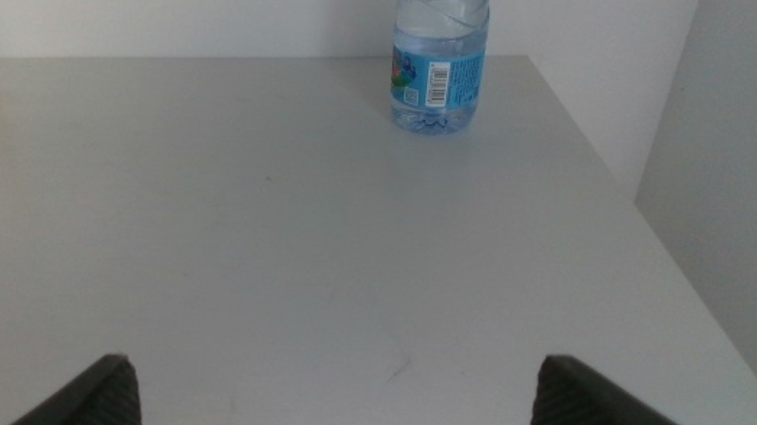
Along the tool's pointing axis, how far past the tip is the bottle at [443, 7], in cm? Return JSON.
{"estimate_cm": 35.1}
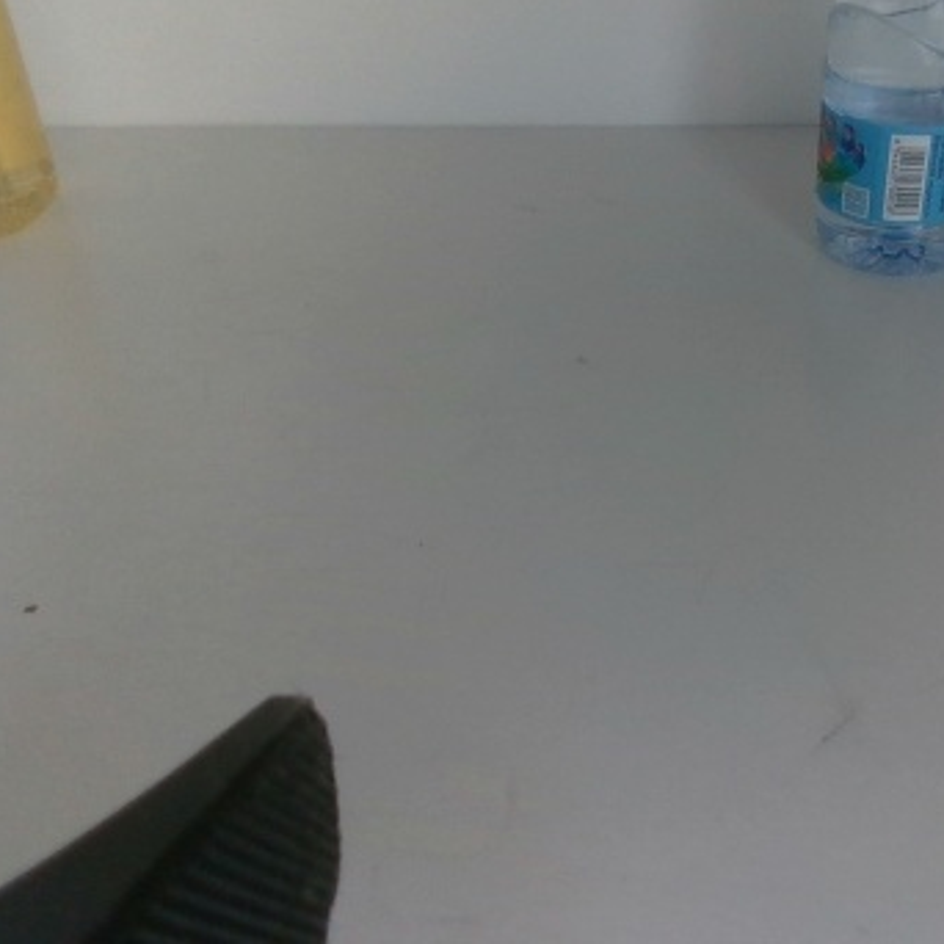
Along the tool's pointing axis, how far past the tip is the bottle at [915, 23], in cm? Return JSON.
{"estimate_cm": 34.9}
